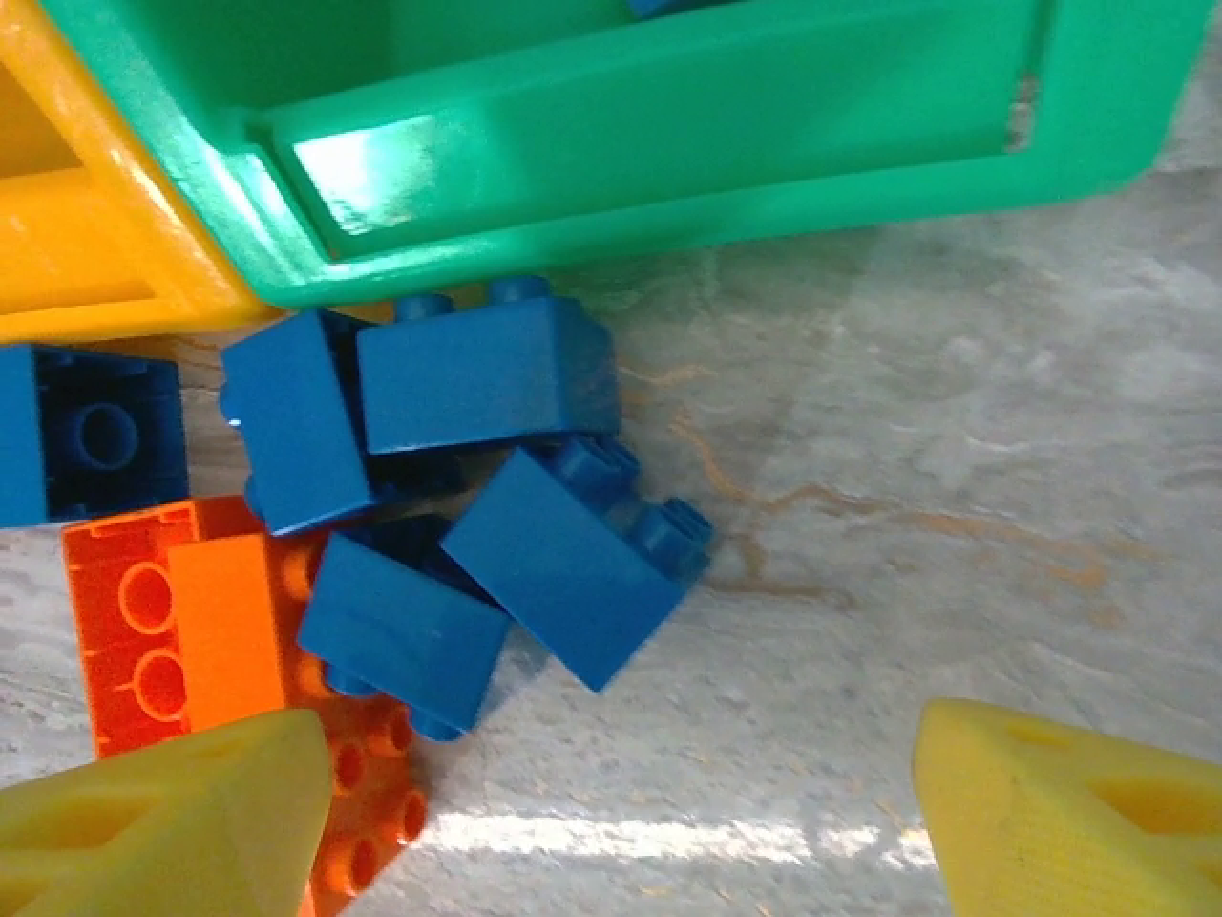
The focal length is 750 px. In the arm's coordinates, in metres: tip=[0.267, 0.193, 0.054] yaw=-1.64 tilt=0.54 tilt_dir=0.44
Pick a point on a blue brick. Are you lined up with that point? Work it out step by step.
Blue brick: at (520, 367)
Where the gripper would land: (683, 664)
Error right in the picture ≈ -0.015 m
Error up in the picture ≈ 0.048 m
Picture right, in the arm's axes = (cos(yaw), sin(yaw)) = (cos(-1.64), sin(-1.64)) = (-0.069, -0.998)
Picture up, in the arm's axes = (-sin(yaw), cos(yaw)) = (0.998, -0.069)
Move = error right · picture right + error up · picture up = -0.015 · (-0.069, -0.998) + 0.048 · (0.998, -0.069) = (0.049, 0.012) m
Goal = tip + move = (0.267, 0.193) + (0.049, 0.012) = (0.316, 0.205) m
Length of the move = √(0.049² + 0.012²) = 0.050 m
Lined up (within 0.02 m)? 0.050 ≥ 0.02, so no
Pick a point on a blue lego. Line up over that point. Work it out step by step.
Blue lego: at (587, 562)
Where the gripper would land: (683, 664)
Error right in the picture ≈ -0.007 m
Error up in the picture ≈ 0.022 m
Picture right, in the arm's axes = (cos(yaw), sin(yaw)) = (cos(-1.64), sin(-1.64)) = (-0.069, -0.998)
Picture up, in the arm's axes = (-sin(yaw), cos(yaw)) = (0.998, -0.069)
Move = error right · picture right + error up · picture up = -0.007 · (-0.069, -0.998) + 0.022 · (0.998, -0.069) = (0.022, 0.005) m
Goal = tip + move = (0.267, 0.193) + (0.022, 0.005) = (0.289, 0.198) m
Length of the move = √(0.022² + 0.005²) = 0.023 m
Lined up already (within 0.02 m)? 0.023 ≥ 0.02, so no
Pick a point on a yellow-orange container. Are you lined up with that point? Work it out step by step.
Yellow-orange container: at (107, 256)
Where the gripper would land: (683, 664)
Error right in the picture ≈ -0.078 m
Error up in the picture ≈ 0.069 m
Picture right, in the arm's axes = (cos(yaw), sin(yaw)) = (cos(-1.64), sin(-1.64)) = (-0.069, -0.998)
Picture up, in the arm's axes = (-sin(yaw), cos(yaw)) = (0.998, -0.069)
Move = error right · picture right + error up · picture up = -0.078 · (-0.069, -0.998) + 0.069 · (0.998, -0.069) = (0.074, 0.073) m
Goal = tip + move = (0.267, 0.193) + (0.074, 0.073) = (0.341, 0.266) m
Length of the move = √(0.074² + 0.073²) = 0.104 m
Lined up (within 0.02 m)? 0.104 ≥ 0.02, so no
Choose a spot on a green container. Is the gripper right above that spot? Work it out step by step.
Green container: at (371, 148)
Where the gripper would land: (683, 664)
Error right in the picture ≈ -0.028 m
Error up in the picture ≈ 0.075 m
Picture right, in the arm's axes = (cos(yaw), sin(yaw)) = (cos(-1.64), sin(-1.64)) = (-0.069, -0.998)
Picture up, in the arm's axes = (-sin(yaw), cos(yaw)) = (0.998, -0.069)
Move = error right · picture right + error up · picture up = -0.028 · (-0.069, -0.998) + 0.075 · (0.998, -0.069) = (0.077, 0.023) m
Goal = tip + move = (0.267, 0.193) + (0.077, 0.023) = (0.344, 0.216) m
Length of the move = √(0.077² + 0.023²) = 0.080 m
Lined up (within 0.02 m)? 0.080 ≥ 0.02, so no
